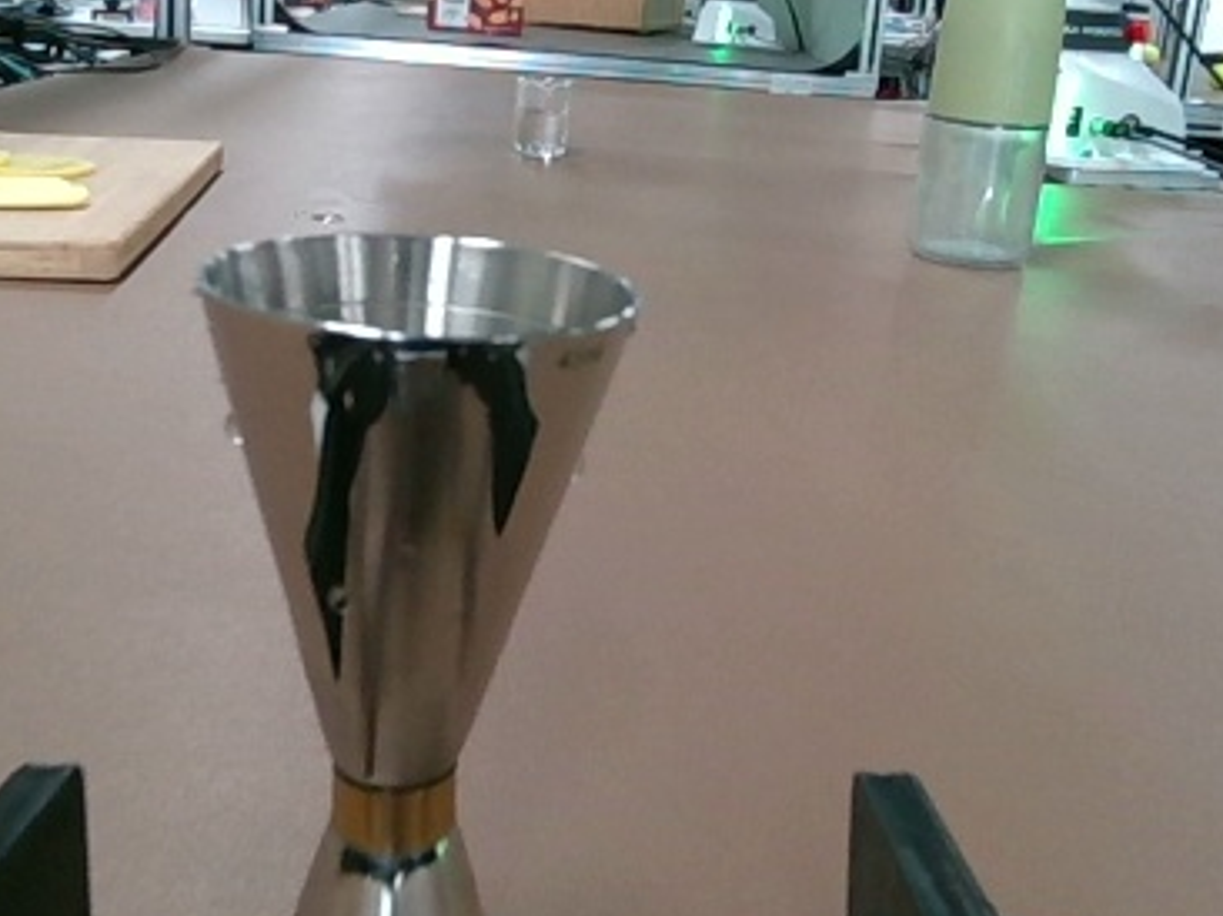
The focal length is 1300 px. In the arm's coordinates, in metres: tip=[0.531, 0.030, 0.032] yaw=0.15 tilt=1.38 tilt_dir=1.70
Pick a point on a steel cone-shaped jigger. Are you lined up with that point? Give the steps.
Steel cone-shaped jigger: at (416, 376)
Where the gripper would land, going straight down: (470, 879)
Gap right in the image ≈ -0.007 m
Gap up in the image ≈ -0.024 m (measured parallel to the ground, though from here the point appears above the landing spot)
Image right, in the arm's axes = (cos(yaw), sin(yaw)) = (cos(0.15), sin(0.15)) = (0.989, 0.149)
Image up, in the arm's axes = (-sin(yaw), cos(yaw)) = (-0.149, 0.989)
Move = gap right × image right + gap up × image up = -0.007 × (0.989, 0.149) + (-0.024) × (-0.149, 0.989) = (-0.003, -0.025) m
New position = tip + move = (0.531, 0.030) + (-0.003, -0.025) = (0.528, 0.005) m
Length of the move = √((-0.003)² + (-0.025)²) = 0.025 m
Lined up (within 0.02 m)? 0.025 ≥ 0.02, so no
